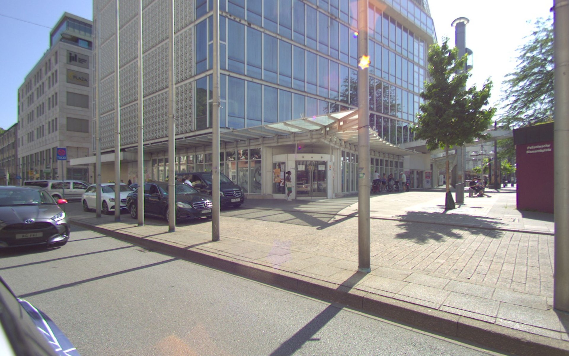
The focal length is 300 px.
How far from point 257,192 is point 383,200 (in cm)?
831

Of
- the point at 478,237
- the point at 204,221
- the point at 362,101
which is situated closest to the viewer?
the point at 362,101

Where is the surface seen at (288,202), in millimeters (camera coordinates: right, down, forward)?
(502, 1413, 16957)

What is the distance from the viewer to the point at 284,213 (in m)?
12.3

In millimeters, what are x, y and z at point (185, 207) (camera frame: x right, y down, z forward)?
(-3197, 998, 9960)

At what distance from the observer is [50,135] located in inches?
2183

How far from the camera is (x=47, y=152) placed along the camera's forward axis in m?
56.9

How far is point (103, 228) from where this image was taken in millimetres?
9418

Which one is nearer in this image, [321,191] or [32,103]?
[321,191]

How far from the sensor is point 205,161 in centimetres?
2380

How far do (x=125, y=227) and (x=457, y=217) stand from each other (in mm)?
10729

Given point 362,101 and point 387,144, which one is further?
point 387,144

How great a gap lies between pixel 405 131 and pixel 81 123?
2125 inches

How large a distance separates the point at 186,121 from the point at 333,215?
16763 millimetres

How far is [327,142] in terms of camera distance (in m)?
17.8

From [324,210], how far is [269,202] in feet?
17.5

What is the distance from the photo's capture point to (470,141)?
11.7m

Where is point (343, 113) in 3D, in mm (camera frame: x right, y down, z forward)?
(3046, -2928, 14121)

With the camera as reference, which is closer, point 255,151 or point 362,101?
point 362,101

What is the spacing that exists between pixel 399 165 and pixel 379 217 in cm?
2528

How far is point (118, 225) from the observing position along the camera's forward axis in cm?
977

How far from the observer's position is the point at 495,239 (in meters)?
6.76

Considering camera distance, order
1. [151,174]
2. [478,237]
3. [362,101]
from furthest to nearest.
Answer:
[151,174]
[478,237]
[362,101]
